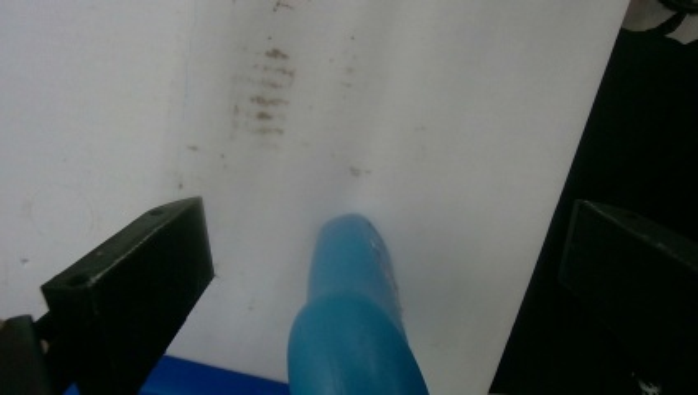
[request] How far is the spot at (x=414, y=224) to the spot at (x=79, y=114) in inches?
[reply] About 10.7 inches.
[request] Which one is more in the foreground, the spot at (x=351, y=377) or the spot at (x=191, y=50)?
[reply] The spot at (x=351, y=377).
[request] What is the Euclidean distance between the spot at (x=196, y=30) and the spot at (x=366, y=288) in inches?
[reply] About 8.7 inches.
[request] How much distance separates the camera from the spot at (x=302, y=111) in inches?
[reply] About 10.6 inches.
[request] Quick one: the spot at (x=414, y=224) or the spot at (x=366, y=288), which is farther out from the camera?
[reply] The spot at (x=414, y=224).
[request] the depth at the spot at (x=196, y=30) in inches?
[reply] About 10.1 inches.
